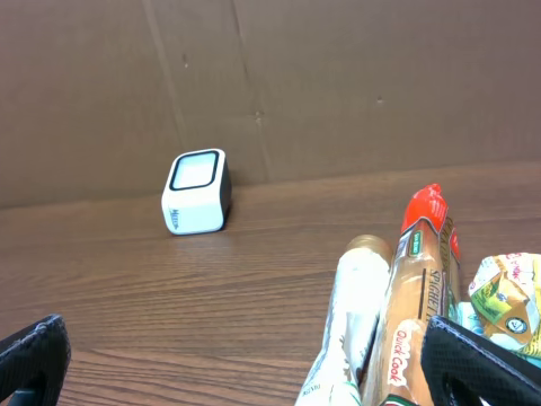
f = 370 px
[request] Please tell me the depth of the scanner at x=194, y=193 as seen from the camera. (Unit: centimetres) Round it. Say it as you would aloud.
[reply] fifty-two centimetres
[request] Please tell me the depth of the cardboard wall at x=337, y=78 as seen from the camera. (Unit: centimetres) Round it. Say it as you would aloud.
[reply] fifty-six centimetres
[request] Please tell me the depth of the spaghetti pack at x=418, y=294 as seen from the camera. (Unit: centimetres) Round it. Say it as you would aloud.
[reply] twenty-six centimetres
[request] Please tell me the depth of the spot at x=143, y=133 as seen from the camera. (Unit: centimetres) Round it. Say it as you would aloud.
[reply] sixty-eight centimetres
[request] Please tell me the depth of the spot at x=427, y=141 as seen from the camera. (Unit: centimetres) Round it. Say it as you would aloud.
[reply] fifty-eight centimetres
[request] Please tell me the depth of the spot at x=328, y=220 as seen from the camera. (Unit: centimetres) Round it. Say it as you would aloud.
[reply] fifty-one centimetres
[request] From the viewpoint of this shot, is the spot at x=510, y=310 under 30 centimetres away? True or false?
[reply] true
